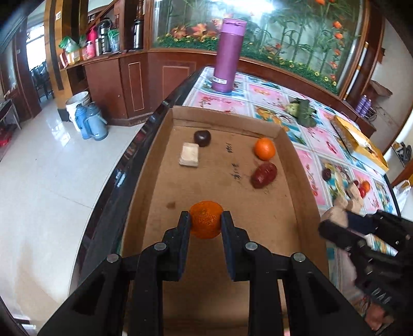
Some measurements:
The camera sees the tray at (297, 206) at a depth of 195mm.
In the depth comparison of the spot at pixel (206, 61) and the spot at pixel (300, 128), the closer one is the spot at pixel (300, 128).
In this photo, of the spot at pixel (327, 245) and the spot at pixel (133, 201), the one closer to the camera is the spot at pixel (133, 201).
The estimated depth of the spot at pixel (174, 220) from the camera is 169mm.
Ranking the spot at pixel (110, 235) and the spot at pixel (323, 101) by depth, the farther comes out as the spot at pixel (323, 101).
